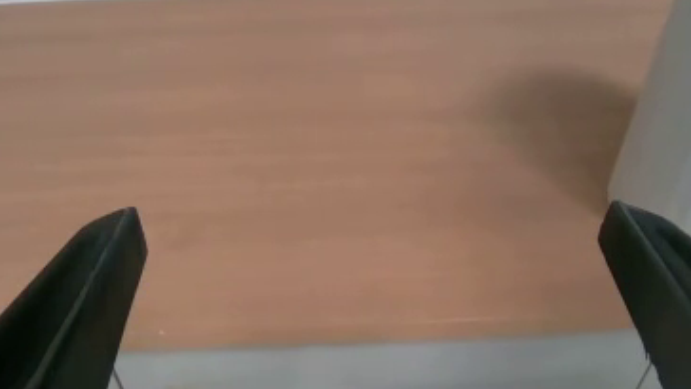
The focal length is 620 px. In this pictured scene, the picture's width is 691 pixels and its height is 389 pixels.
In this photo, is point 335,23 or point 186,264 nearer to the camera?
point 186,264

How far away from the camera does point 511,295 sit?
424mm

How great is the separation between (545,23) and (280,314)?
548mm

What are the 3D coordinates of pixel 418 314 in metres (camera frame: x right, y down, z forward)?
(0.048, 0.081, 0.411)

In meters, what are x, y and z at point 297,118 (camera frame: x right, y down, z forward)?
(-0.048, -0.072, 0.602)

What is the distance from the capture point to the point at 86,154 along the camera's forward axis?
55.4cm

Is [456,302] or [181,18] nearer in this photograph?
[456,302]

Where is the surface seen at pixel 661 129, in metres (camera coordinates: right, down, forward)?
(0.207, -0.042, 0.413)

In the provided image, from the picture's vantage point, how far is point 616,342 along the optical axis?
1.363 feet

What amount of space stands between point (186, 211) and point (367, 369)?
19.2 centimetres

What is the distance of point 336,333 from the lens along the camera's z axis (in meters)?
0.40

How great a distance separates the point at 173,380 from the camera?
0.42 m

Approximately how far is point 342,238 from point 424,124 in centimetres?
17.7

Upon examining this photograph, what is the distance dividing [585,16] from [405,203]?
1.457ft

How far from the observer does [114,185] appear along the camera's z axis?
1.702 ft

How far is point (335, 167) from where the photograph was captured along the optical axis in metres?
0.54

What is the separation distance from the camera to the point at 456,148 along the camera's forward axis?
563 millimetres

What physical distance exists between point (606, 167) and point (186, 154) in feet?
1.21

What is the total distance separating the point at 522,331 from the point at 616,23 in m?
0.51

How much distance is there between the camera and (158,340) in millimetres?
390
